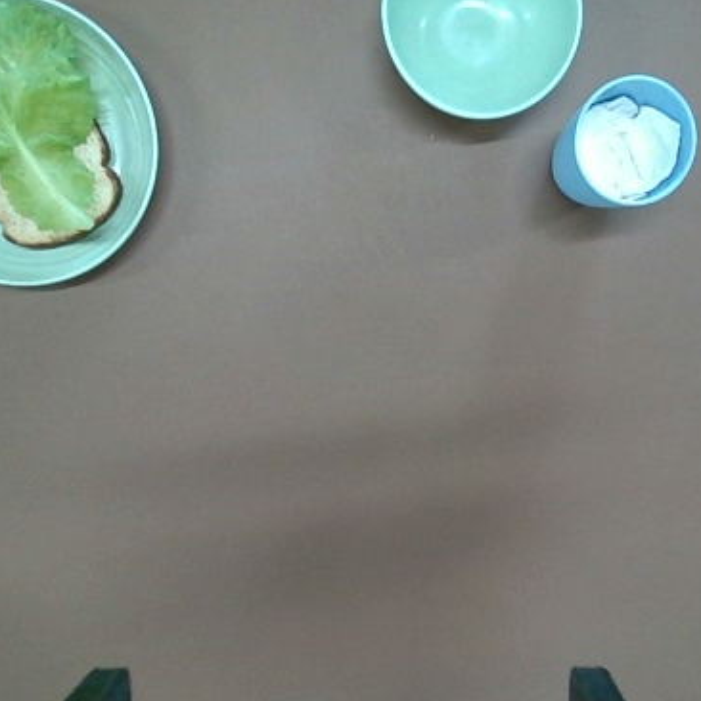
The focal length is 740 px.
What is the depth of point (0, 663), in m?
0.604
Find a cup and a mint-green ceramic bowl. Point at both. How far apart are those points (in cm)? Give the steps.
Cup: pixel (646, 89), depth ≈ 47.5 cm
Mint-green ceramic bowl: pixel (479, 10), depth ≈ 52.7 cm
Difference in the image plane ≈ 12.8 cm
Depth difference = 52.7 − 47.5 = 5.2 cm
Distance = √(difference in the image plane² + depth difference²) = √(12.8² + 5.2²) = 13.8 cm
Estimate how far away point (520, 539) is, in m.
0.609
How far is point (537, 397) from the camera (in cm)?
58.9
